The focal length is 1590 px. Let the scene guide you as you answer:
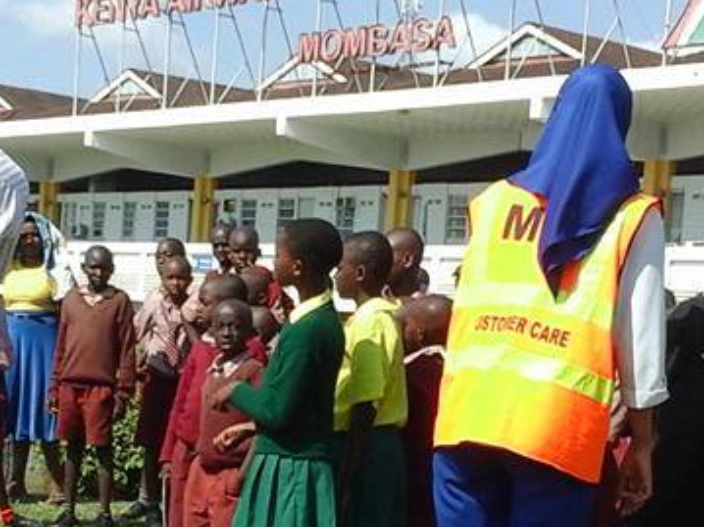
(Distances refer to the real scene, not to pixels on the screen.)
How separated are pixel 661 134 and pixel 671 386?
20.0m

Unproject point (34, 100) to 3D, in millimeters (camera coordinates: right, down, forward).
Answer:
(-8364, -4285, 41689)

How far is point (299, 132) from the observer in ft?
89.6

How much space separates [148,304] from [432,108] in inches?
624

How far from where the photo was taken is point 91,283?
9773 mm

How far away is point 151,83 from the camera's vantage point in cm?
3590

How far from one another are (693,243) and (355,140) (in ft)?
22.0

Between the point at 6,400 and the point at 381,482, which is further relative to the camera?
the point at 6,400

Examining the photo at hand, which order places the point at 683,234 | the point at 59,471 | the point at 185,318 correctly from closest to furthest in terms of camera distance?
the point at 185,318 → the point at 59,471 → the point at 683,234

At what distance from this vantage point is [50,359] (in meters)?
10.3

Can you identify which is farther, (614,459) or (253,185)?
(253,185)

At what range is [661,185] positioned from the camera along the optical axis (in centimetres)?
2436

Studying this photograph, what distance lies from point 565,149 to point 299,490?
1.66 metres

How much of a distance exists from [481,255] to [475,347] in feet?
0.90

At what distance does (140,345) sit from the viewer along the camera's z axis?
9.78 meters

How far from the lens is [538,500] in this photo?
422 cm

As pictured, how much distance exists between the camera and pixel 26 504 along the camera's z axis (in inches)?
422

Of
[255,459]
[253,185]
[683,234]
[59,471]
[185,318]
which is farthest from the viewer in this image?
[253,185]

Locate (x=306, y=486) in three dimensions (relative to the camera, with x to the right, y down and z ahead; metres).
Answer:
(-0.15, 0.75, 5.34)

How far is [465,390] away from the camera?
4.29 m

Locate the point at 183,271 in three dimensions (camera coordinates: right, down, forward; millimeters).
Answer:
(-989, 46, 9309)

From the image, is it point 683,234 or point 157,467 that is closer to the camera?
point 157,467

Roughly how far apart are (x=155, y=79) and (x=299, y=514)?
31.9m
